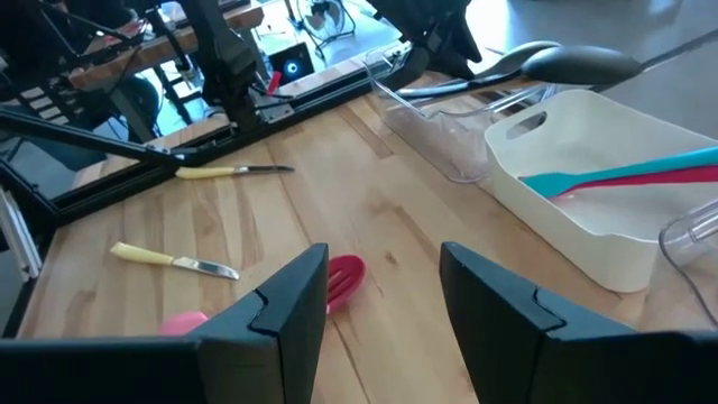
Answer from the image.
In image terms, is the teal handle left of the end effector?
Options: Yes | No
No
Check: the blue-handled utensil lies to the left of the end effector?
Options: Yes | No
No
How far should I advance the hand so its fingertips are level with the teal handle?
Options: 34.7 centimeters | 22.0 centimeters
22.0 centimeters
